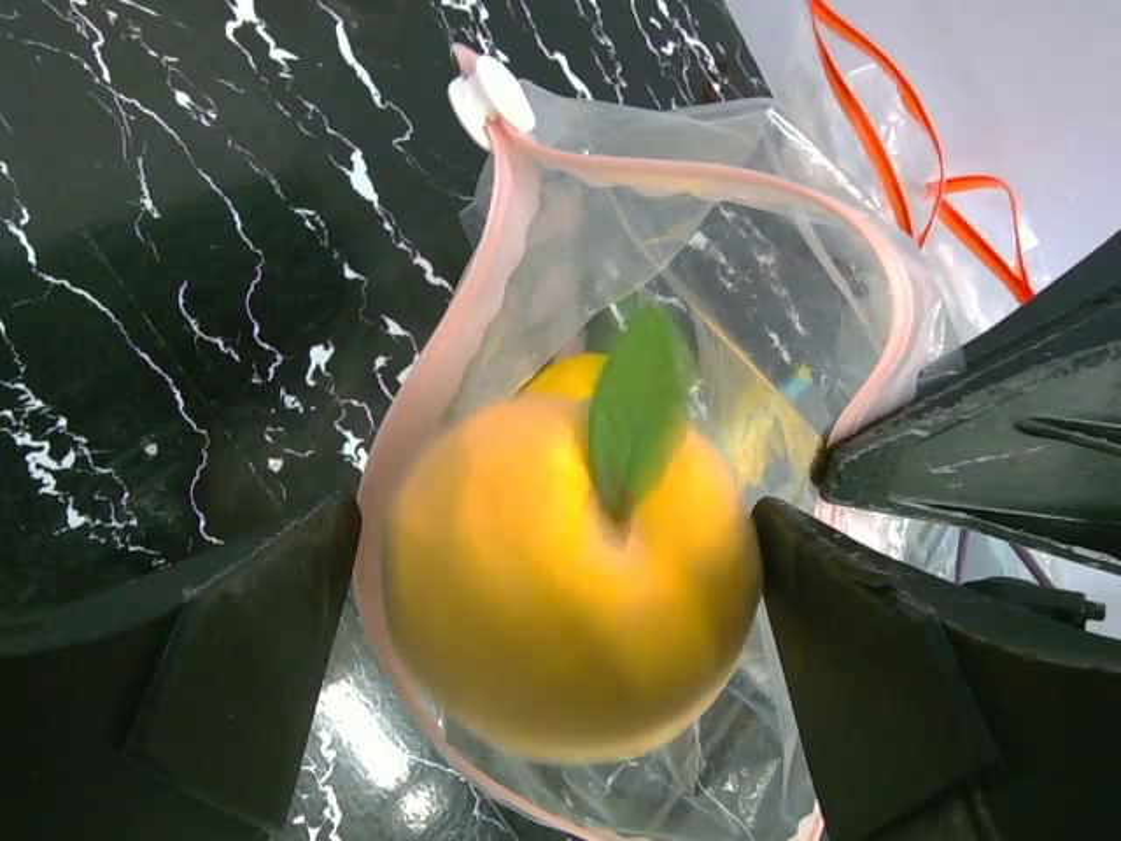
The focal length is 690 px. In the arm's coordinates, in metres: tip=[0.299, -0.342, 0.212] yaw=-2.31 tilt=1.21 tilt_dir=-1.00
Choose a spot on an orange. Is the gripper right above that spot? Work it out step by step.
Orange: at (564, 589)
Going straight down, the gripper lands at: (554, 515)
Offset right in the picture ~ -0.013 m
Offset up in the picture ~ -0.016 m
Picture right, in the arm's axes = (cos(yaw), sin(yaw)) = (cos(-2.31), sin(-2.31)) = (-0.674, -0.739)
Picture up, in the arm's axes = (-sin(yaw), cos(yaw)) = (0.739, -0.674)
Move = offset right * picture right + offset up * picture up = -0.013 * (-0.674, -0.739) + (-0.016) * (0.739, -0.674) = (-0.003, 0.020) m
Goal = tip + move = (0.299, -0.342) + (-0.003, 0.020) = (0.296, -0.322) m
Distance to move = sqrt((-0.003)**2 + 0.020**2) = 0.02022 m
Lined up (within 0.02 m)? 0.02022 >= 0.02, so no
